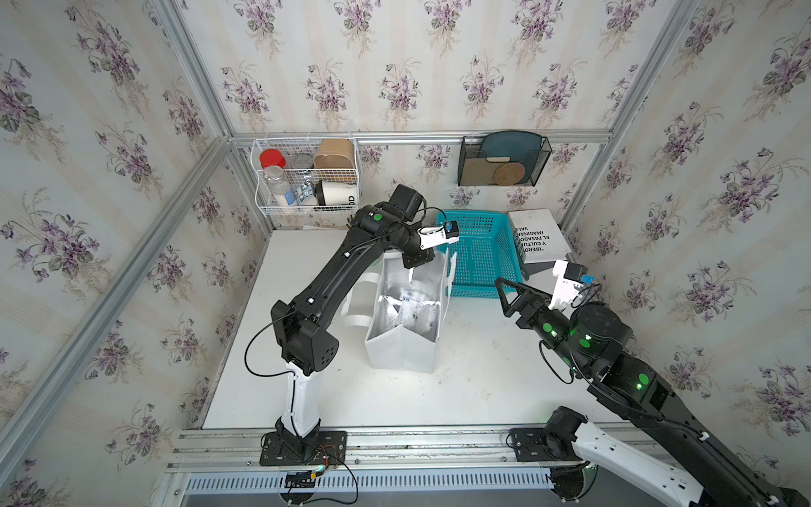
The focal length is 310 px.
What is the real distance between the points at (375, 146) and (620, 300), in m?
0.932
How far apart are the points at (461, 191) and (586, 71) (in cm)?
50.3
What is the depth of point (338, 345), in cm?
56.4
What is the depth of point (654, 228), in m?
0.845
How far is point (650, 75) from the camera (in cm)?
82.1
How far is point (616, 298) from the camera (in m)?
0.998
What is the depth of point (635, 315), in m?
0.914
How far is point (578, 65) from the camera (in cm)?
84.4
